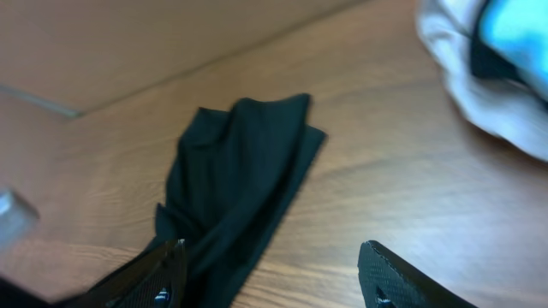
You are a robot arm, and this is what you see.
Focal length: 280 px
depth from camera for the spot at (521, 127)
No need to be exact. 208 mm
Nearer to camera: the spot at (87, 40), or the spot at (478, 81)? the spot at (478, 81)
what is distance of the spot at (522, 39) to the camera
No need to be exact. 171 mm
Is the spot at (54, 189) set back farther from the camera than the spot at (327, 117)? yep
So how far away from us is the spot at (321, 76) in this picture? No need to be exact. 406 mm
Can you measure the spot at (321, 76) to the spot at (54, 189)? No need to be exact. 807 mm
I'm wondering how far the spot at (87, 40) is from the spot at (327, 117). No need to be exact. 483 mm
The spot at (521, 127) is how far from the spot at (478, 81)? No need to be exact. 54 mm
